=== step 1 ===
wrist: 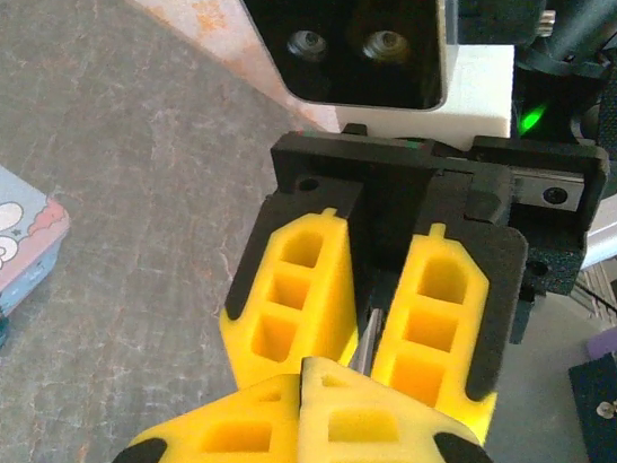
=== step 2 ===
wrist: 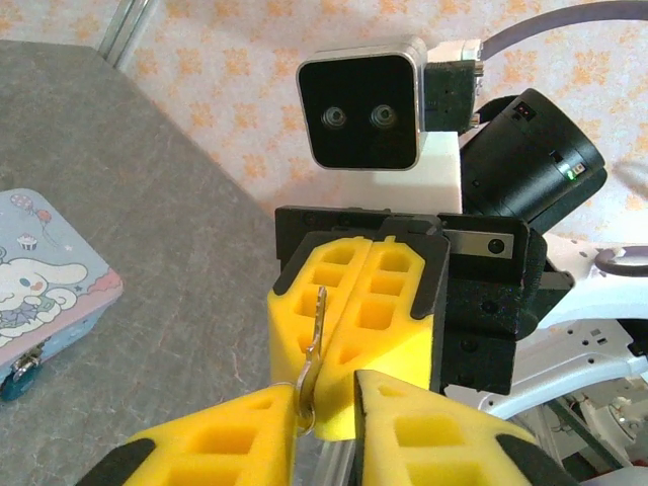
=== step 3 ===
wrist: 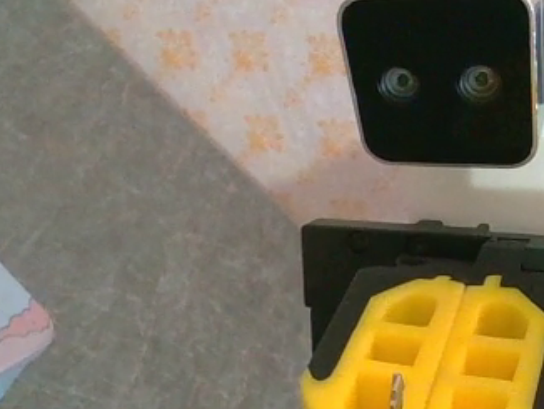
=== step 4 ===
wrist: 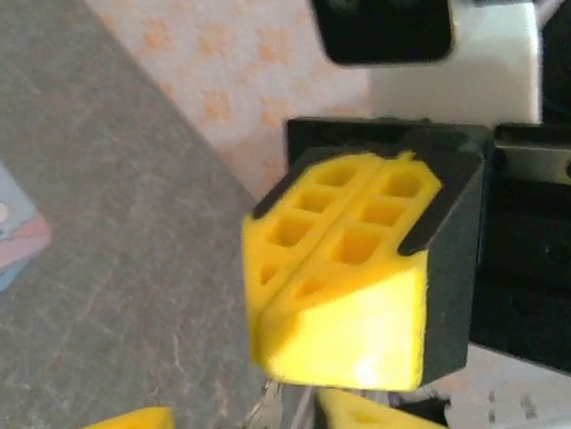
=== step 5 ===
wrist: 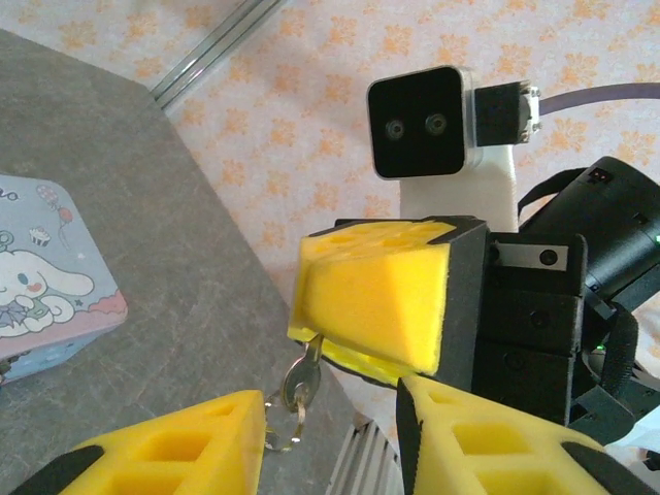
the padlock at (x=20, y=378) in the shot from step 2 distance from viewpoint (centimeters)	29.9
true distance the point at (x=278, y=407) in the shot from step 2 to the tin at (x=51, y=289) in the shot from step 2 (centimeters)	31.0
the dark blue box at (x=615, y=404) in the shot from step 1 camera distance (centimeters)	63.3
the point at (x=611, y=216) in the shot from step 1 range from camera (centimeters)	38.9
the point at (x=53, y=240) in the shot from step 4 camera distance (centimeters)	43.3
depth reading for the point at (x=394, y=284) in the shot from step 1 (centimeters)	15.8
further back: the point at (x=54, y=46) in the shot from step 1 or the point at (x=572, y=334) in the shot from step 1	point at (x=572, y=334) in the shot from step 1
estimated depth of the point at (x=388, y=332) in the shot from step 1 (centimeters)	10.2
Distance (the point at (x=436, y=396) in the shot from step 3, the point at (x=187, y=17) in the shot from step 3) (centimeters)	74.0
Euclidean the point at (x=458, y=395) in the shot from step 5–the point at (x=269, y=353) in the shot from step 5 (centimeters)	53.2
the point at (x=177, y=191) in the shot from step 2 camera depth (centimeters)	62.1
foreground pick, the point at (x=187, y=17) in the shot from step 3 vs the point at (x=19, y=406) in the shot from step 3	point at (x=19, y=406) in the shot from step 3
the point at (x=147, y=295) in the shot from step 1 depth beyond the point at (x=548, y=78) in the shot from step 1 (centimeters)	22.4
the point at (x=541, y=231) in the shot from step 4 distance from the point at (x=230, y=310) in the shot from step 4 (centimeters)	45.0
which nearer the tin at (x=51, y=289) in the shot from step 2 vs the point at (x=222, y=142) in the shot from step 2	tin at (x=51, y=289) in the shot from step 2
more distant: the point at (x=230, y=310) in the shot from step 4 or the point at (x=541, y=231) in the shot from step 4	point at (x=230, y=310) in the shot from step 4
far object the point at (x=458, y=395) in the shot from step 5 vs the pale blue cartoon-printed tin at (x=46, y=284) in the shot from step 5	pale blue cartoon-printed tin at (x=46, y=284) in the shot from step 5
